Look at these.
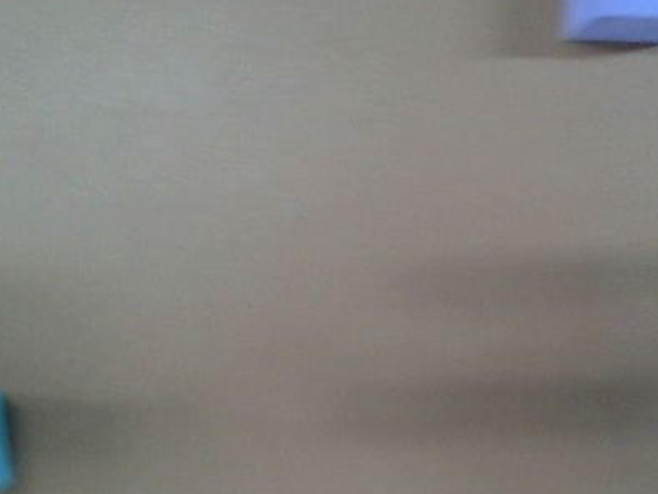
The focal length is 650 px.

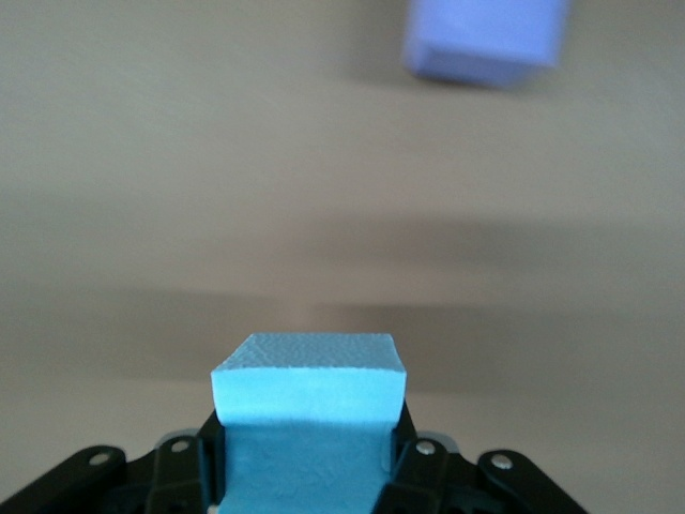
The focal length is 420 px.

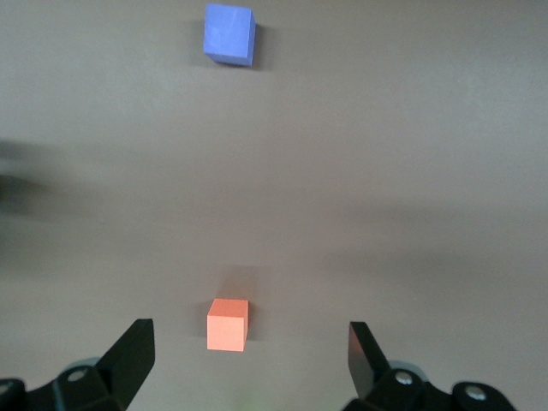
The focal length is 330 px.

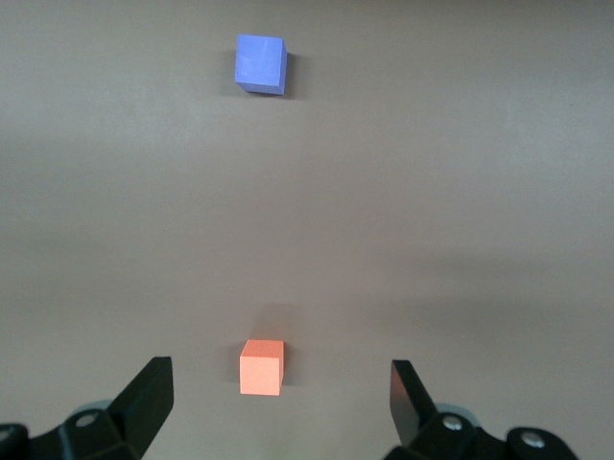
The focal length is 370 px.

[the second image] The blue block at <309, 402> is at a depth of 125 millimetres.
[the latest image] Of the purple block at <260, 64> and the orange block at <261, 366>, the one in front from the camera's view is the purple block.
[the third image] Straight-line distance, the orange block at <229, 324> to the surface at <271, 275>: 108 millimetres.
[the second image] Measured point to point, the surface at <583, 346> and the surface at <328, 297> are 181 millimetres apart.
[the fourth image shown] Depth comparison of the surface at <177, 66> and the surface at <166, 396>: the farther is the surface at <177, 66>.
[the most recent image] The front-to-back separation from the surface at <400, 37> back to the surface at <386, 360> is 87 millimetres.
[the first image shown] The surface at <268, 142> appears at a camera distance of 380 millimetres.
